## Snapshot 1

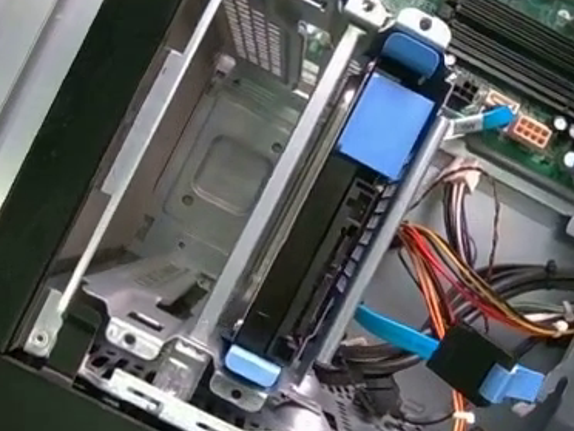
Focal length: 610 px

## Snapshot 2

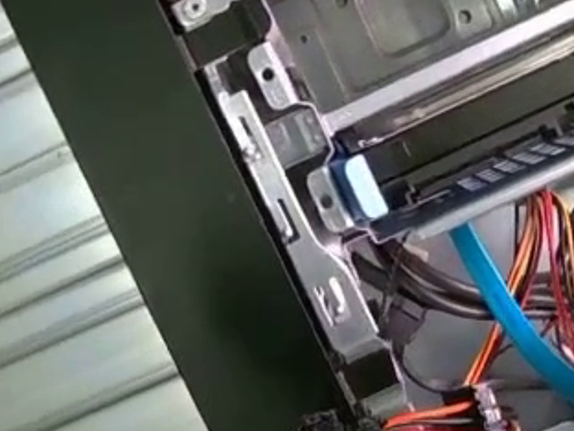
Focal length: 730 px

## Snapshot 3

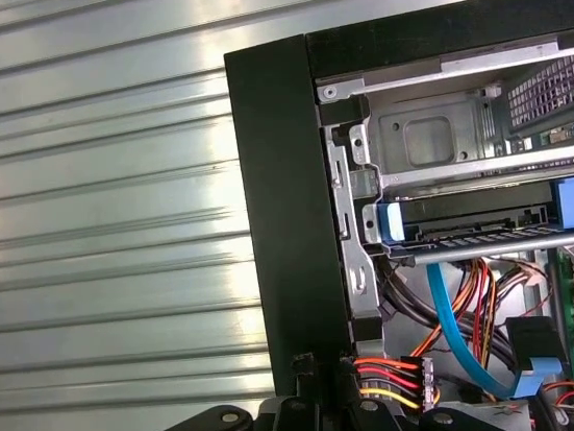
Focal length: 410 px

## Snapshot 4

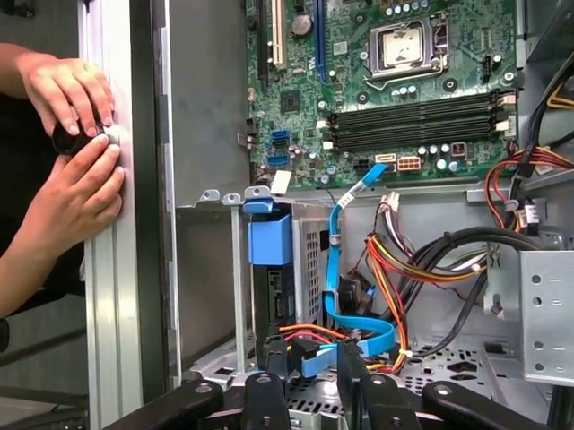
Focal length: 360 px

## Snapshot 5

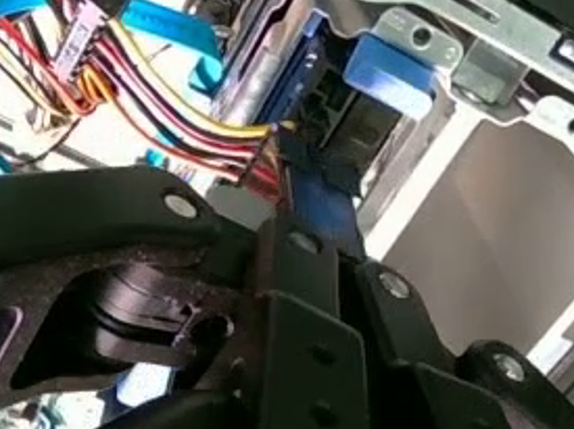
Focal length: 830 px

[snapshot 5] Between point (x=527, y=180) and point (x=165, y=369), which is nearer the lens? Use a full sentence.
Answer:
Checking point (x=165, y=369) against point (x=527, y=180), the one with less depth is point (x=165, y=369).
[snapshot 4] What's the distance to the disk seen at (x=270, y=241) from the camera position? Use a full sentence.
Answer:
From where the picture was taken, the disk seen at (x=270, y=241) is about 21.8 cm away.
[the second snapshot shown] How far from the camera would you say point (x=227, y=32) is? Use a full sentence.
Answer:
Seen from the camera, point (x=227, y=32) lies at a depth of 17.6 cm.
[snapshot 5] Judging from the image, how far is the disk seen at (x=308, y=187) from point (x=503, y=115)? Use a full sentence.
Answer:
The 3D distance between the disk seen at (x=308, y=187) and point (x=503, y=115) comes to 4.6 cm.
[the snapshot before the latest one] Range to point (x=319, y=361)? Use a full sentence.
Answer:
As far as I can tell, point (x=319, y=361) is 15.5 cm from the camera.
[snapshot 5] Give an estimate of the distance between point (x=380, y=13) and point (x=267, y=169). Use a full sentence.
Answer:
The real-world distance between point (x=380, y=13) and point (x=267, y=169) is approximately 3.6 cm.
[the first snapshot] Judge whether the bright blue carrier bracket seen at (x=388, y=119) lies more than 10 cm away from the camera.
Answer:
Yep
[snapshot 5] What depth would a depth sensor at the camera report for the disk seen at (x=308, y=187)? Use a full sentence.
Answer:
The distance between the lens and the disk seen at (x=308, y=187) is 14.8 cm.
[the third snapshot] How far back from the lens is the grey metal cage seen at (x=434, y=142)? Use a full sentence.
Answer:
From the lens, the grey metal cage seen at (x=434, y=142) is about 32.8 cm away.
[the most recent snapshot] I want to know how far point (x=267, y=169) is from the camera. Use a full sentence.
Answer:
The estimated depth of point (x=267, y=169) from the camera is 16.0 cm.
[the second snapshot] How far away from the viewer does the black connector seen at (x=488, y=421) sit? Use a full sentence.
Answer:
The camera is separated from the black connector seen at (x=488, y=421) by 18.8 cm.
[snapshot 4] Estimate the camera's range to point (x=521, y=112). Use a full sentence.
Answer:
Point (x=521, y=112) is at a depth of 29.3 cm.
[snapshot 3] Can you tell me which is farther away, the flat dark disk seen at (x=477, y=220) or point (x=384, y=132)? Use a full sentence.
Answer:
Between the flat dark disk seen at (x=477, y=220) and point (x=384, y=132), the more distant from the lens is point (x=384, y=132).
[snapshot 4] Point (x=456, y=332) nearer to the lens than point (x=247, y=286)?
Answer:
Nope
